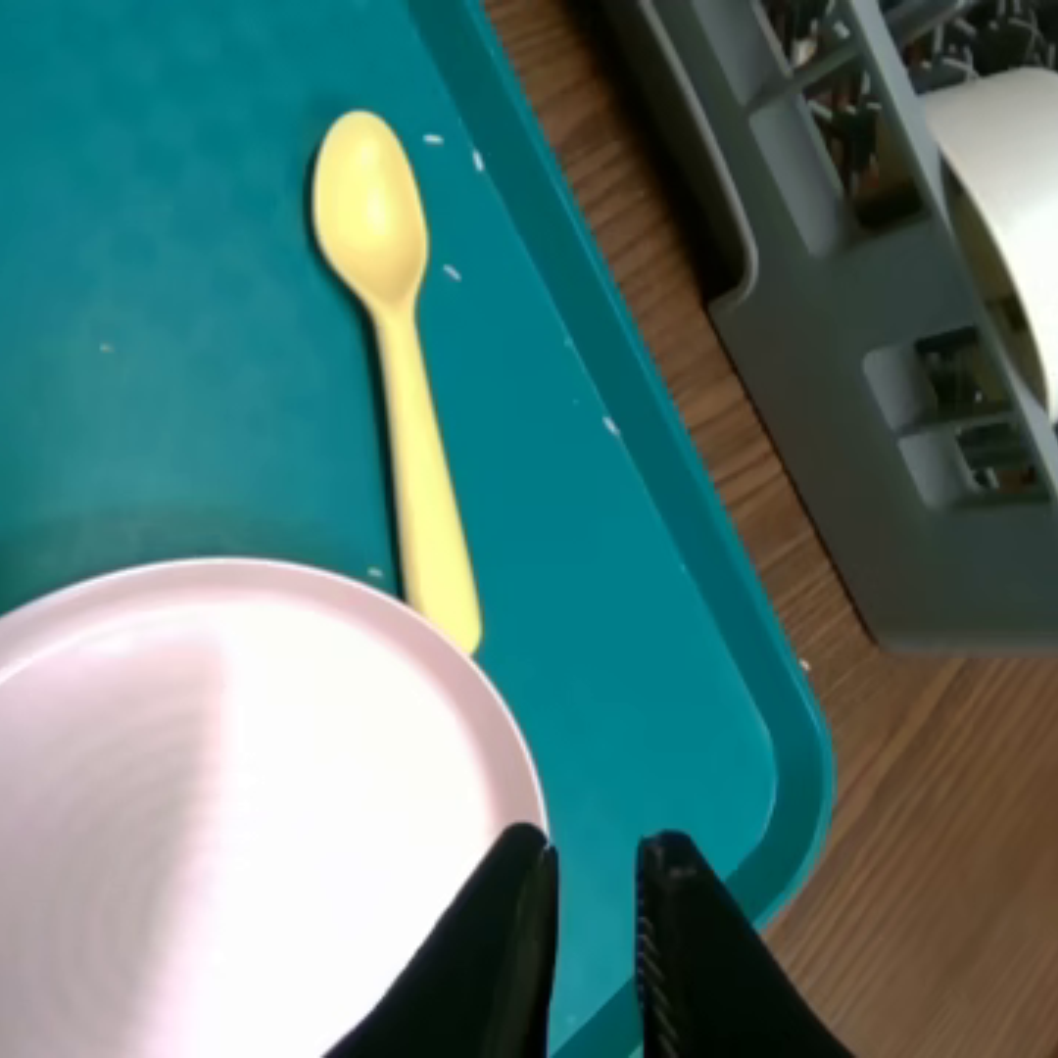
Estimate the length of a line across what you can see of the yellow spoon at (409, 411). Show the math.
Real size ≈ 15.5 cm
Endpoints: (346, 117), (460, 645)
Size in pixels = √((460 - 346)² + (645 - 117)²) = 540 px
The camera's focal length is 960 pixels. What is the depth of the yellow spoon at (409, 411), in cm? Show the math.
Distance from the camera = focal length · real size / size in pixels = 960 · 15.5 / 540 = 27.6 cm
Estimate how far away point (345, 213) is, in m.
0.27
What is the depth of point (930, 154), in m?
0.26
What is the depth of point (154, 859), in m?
0.25
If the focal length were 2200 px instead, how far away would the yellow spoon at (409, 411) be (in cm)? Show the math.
Distance from the camera = focal length · real size / size in pixels = 2200 · 15.5 / 540 = 63.1 cm
